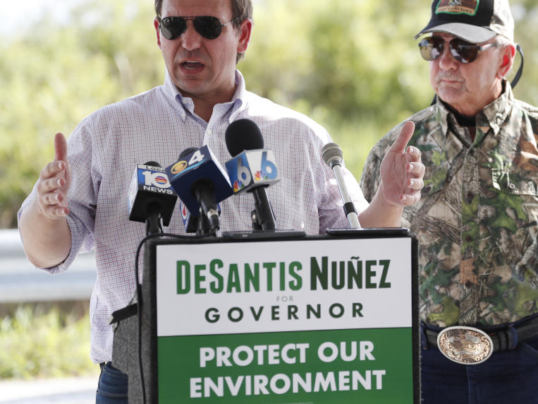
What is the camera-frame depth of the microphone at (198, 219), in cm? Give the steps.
Edge pixels: (181, 211), (219, 211)
Physical span across the line of sight ≈ 6.3 cm
Span in the image = 219 - 181 = 38 px
Focal length ≈ 2120 px
Distance = focal length · physical span / span in the image = 2120 · 6.3 / 38 = 351.5 cm
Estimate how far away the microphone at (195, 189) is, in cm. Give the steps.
Edge pixels: (190, 148), (218, 229)
Physical span across the line of sight ≈ 13.7 cm
Span in the image = √((218 - 190)² + (229 - 148)²) = 86 px
Distance = focal length · physical span / span in the image = 2120 · 13.7 / 86 = 337.7 cm
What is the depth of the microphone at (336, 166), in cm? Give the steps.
Edge pixels: (329, 142), (351, 228)
Physical span across the line of sight ≈ 14.7 cm
Span in the image = √((351 - 329)² + (228 - 142)²) = 89 px
Distance = focal length · physical span / span in the image = 2120 · 14.7 / 89 = 350.2 cm
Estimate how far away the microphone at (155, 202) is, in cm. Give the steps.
Edge pixels: (152, 161), (152, 233)
Physical span across the line of sight ≈ 11.8 cm
Span in the image = 233 - 161 = 72 px
Distance = focal length · physical span / span in the image = 2120 · 11.8 / 72 = 347.4 cm
